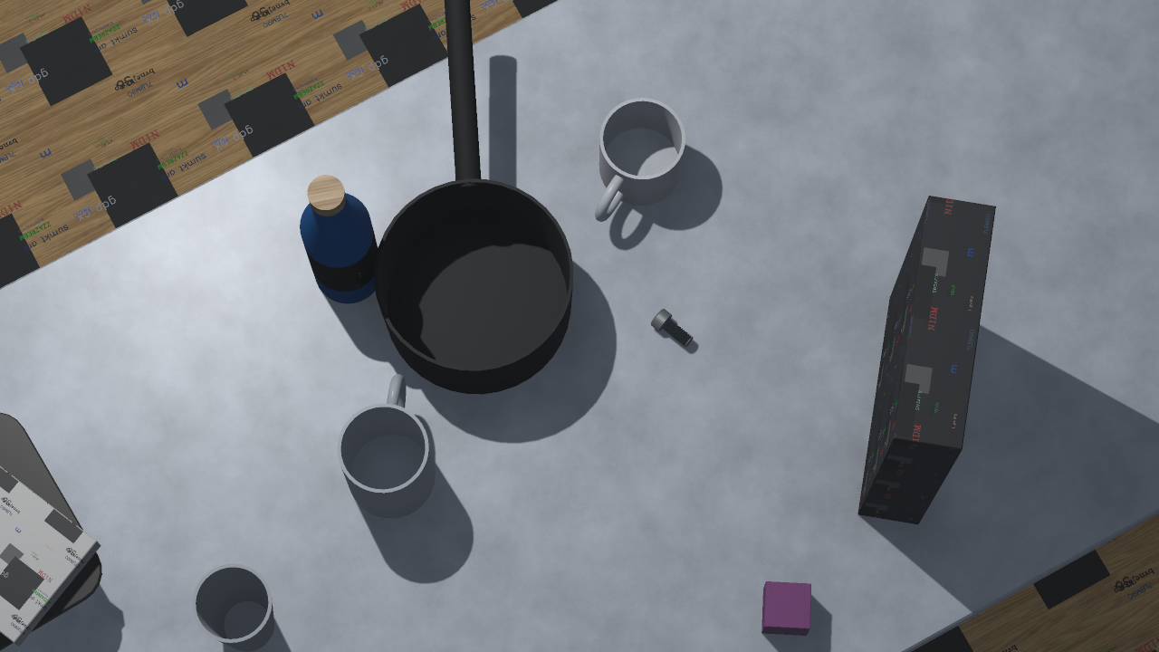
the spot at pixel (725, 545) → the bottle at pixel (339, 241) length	0.43 meters.
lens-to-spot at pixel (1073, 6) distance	2.63 meters.
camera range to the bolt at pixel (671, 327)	2.54 meters.
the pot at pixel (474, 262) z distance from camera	2.56 meters.
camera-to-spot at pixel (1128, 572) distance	3.12 meters.
